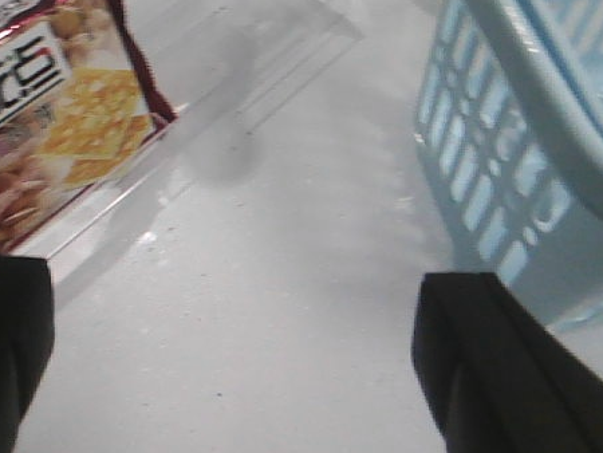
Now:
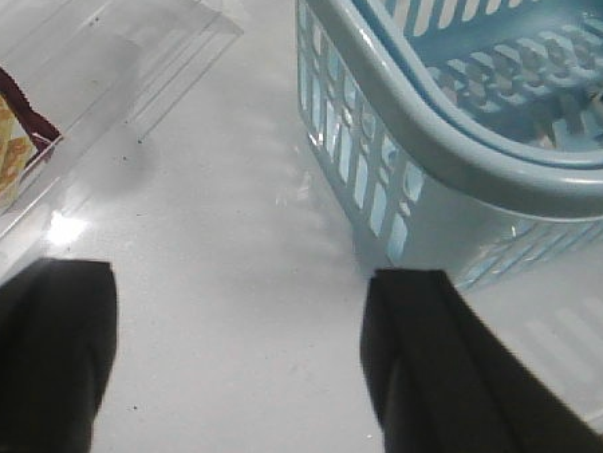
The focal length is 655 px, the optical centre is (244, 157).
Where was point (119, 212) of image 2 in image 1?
[224, 200]
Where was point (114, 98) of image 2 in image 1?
[229, 88]
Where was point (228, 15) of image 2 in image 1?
[349, 19]
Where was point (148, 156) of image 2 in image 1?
[257, 148]
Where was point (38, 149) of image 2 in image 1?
[155, 128]
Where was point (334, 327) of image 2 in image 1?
hidden
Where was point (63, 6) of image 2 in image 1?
out of view
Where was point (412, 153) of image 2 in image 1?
[567, 179]
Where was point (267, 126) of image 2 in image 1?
[378, 135]
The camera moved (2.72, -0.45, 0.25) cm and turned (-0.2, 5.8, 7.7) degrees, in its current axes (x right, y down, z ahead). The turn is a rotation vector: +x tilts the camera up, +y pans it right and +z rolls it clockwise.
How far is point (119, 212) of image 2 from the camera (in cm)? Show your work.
In image 1: (224, 200)
Lens distortion: small
Without the rotation = (224, 200) rotated by (0.2, -5.8, -7.7) degrees = (163, 205)
Disparity in x = 163 - 119 = 44 px
Pixels from centre = 163 - 244 = -81 px
Depth = (focal length · move right - pixels from centre · move ahead) / disparity = (655 · 2.72 - (-81) · 0.25) / 44 = (1781.6 - (-20.25)) / 44 = 1801.85 / 44 = 41.0 cm
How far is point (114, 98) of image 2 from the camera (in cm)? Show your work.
In image 1: (229, 88)
Lens distortion: small
Without the rotation = (229, 88) rotated by (0.2, -5.8, -7.7) degrees = (153, 92)
Disparity in x = 153 - 114 = 39 px
Pixels from centre = 153 - 244 = -91 px
Depth = (focal length · move right - pixels from centre · move ahead) / disparity = (655 · 2.72 - (-91) · 0.25) / 39 = (1781.6 - (-22.75)) / 39 = 1804.35 / 39 = 46.3 cm
